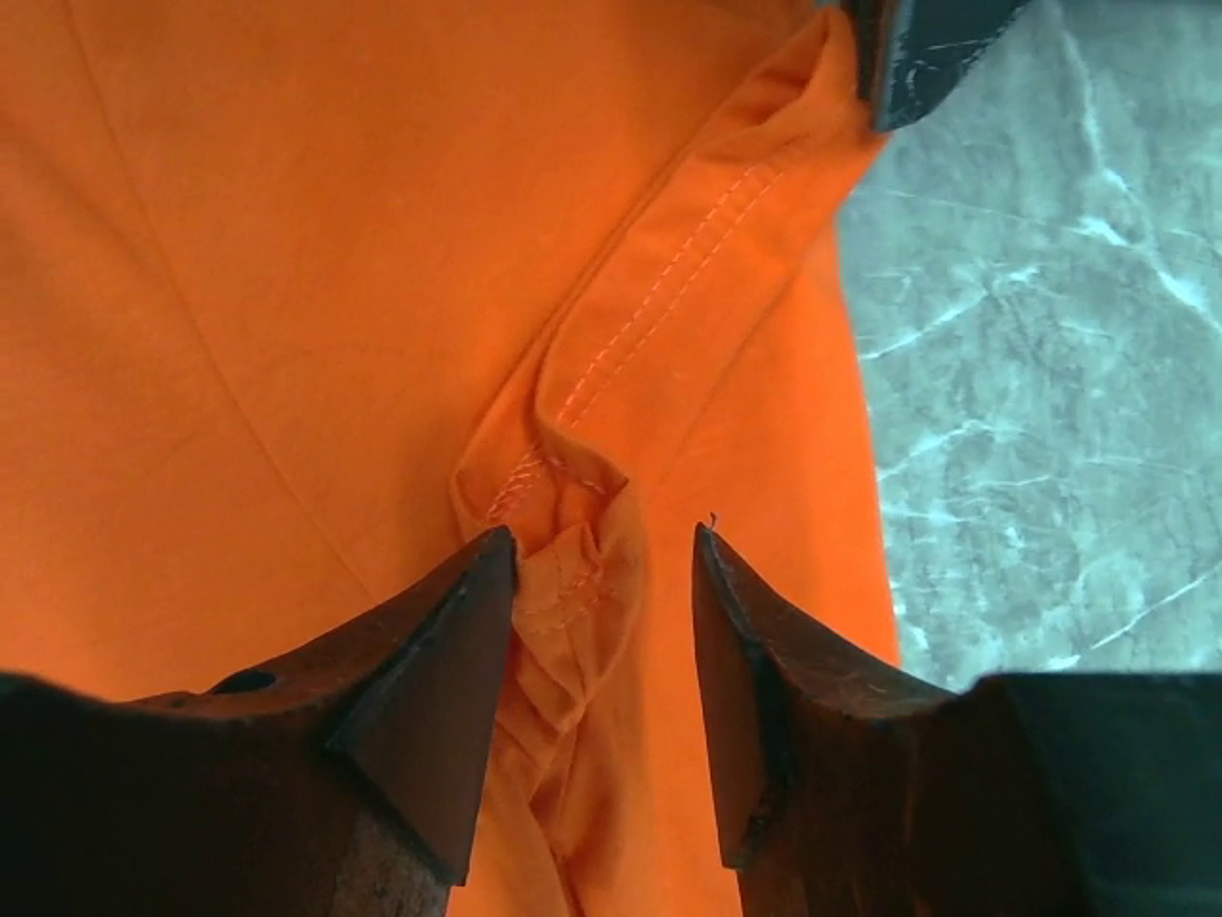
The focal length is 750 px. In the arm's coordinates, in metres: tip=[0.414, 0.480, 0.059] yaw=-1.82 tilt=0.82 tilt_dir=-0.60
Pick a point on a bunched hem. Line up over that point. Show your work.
Bunched hem: at (575, 554)
Spot straight below the gripper: (573, 528)
Gap right in the picture ≈ 0.001 m
Gap up in the picture ≈ -0.006 m
Picture right, in the arm's axes = (cos(yaw), sin(yaw)) = (cos(-1.82), sin(-1.82)) = (-0.247, -0.969)
Picture up, in the arm's axes = (-sin(yaw), cos(yaw)) = (0.969, -0.247)
Move = gap right × picture right + gap up × picture up = 0.001 × (-0.247, -0.969) + (-0.006) × (0.969, -0.247) = (-0.006, 0.001) m
Goal = tip + move = (0.414, 0.480) + (-0.006, 0.001) = (0.408, 0.481) m
Distance to move = √((-0.006)² + 0.001²) = 0.006 m
Already lined up (within 0.02 m)? 0.006 < 0.02, so yes
